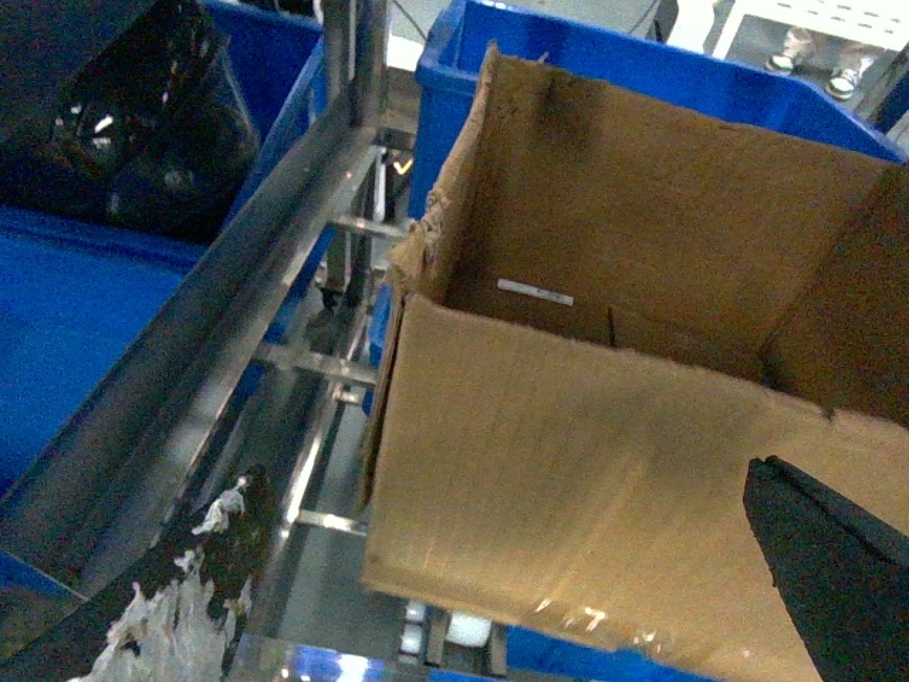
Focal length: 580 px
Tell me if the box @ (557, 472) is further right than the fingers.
Yes.
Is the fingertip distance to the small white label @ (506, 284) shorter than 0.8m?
Yes.
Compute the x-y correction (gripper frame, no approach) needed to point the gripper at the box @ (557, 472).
0.024m to the right and 0.074m down.
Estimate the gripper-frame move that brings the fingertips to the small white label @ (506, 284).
0.028m to the right, 0.138m down and 0.401m forward.
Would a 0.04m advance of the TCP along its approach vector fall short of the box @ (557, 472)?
Yes.
